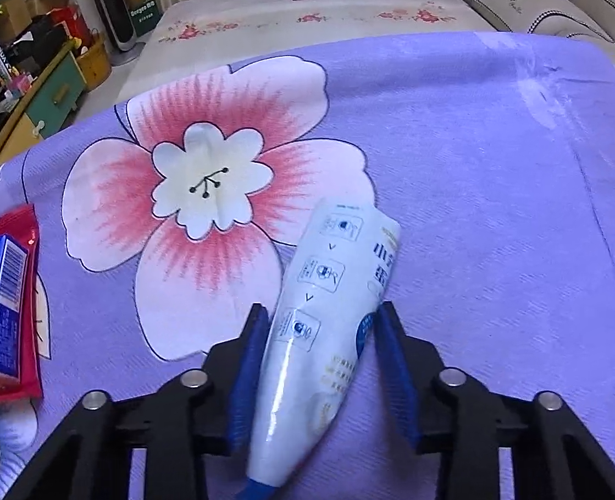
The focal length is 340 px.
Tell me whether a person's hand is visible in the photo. No, none is visible.
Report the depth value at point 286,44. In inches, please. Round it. 46 inches.
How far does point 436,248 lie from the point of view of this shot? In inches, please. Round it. 5 inches.
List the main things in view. Black gripper jaws, a white printed packet, a red-and-blue item, purple floral fabric, and background clutter.
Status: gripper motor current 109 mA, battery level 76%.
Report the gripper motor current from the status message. The gripper motor current is 109 mA.
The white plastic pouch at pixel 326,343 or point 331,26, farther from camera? Point 331,26.
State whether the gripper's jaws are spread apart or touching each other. Spread apart.
